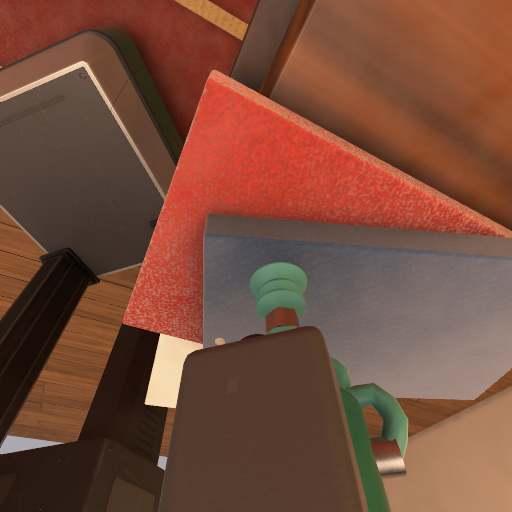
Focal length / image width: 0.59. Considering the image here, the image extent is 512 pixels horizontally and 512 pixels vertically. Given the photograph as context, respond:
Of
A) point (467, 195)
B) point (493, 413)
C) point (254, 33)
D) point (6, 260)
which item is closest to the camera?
point (254, 33)

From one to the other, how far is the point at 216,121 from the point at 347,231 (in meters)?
0.088

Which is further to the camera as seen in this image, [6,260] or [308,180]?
[6,260]

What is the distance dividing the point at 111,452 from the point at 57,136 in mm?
631

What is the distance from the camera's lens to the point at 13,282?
1284 mm

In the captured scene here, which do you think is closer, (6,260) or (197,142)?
(197,142)

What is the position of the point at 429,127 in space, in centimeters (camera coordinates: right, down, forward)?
(9.5, -7.0, 17.0)

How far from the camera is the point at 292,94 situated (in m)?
0.158

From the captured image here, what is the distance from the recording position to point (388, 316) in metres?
0.198

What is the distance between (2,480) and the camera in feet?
1.180

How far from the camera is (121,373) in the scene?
0.476m

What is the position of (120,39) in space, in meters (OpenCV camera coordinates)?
(-0.290, -0.463, 0.665)

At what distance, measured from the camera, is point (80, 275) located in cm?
88.6

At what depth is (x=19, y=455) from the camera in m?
0.379

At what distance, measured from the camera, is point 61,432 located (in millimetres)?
2245

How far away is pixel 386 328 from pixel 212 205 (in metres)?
0.138

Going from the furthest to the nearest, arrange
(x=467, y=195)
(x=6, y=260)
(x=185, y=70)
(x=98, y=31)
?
(x=6, y=260) → (x=185, y=70) → (x=98, y=31) → (x=467, y=195)

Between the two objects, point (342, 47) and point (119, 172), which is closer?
point (342, 47)

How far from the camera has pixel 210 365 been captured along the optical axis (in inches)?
2.56

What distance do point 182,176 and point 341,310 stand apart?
12.2cm

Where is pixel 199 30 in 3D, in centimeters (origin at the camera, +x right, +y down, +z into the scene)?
(-13.5, -54.0, 74.5)

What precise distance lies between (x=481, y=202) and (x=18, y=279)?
5.102 ft

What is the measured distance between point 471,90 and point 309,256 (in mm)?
118
